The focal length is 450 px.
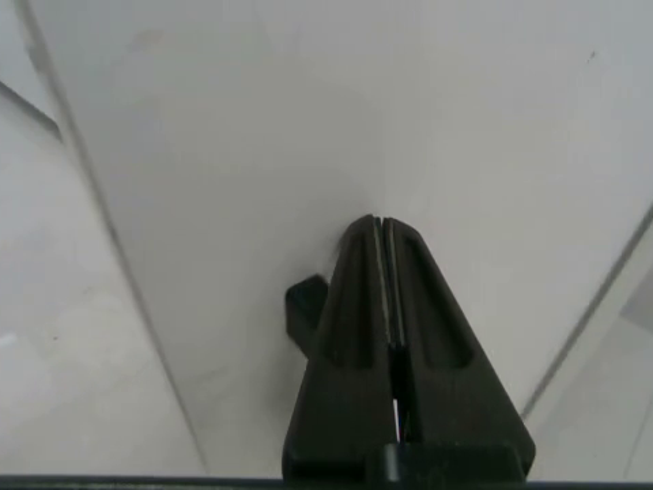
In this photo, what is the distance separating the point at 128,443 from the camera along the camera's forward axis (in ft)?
2.643

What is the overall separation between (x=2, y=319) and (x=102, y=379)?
0.313m

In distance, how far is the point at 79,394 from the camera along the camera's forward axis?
2.893 ft

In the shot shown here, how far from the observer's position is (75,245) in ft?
4.002

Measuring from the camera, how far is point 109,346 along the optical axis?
38.17 inches

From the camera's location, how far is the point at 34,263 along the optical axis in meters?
1.164

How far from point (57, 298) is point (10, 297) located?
108 millimetres

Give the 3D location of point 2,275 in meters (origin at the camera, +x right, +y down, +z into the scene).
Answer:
(-0.800, 0.076, 1.127)

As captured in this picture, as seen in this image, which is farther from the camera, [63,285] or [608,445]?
[63,285]

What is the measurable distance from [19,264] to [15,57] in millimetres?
674

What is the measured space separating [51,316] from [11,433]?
28.1 cm

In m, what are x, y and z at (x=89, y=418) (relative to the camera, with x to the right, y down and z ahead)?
(-0.440, 0.323, 0.842)

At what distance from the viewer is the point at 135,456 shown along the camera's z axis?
31.04 inches

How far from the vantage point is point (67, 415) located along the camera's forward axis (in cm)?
84.7

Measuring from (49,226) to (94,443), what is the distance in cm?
72.0

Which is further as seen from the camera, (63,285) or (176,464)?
(63,285)

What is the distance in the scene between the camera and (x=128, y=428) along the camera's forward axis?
2.716 feet

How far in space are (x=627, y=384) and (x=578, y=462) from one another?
238 millimetres

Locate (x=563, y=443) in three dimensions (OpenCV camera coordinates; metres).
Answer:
(0.447, 0.372, 0.806)

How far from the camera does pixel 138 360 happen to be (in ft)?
3.083
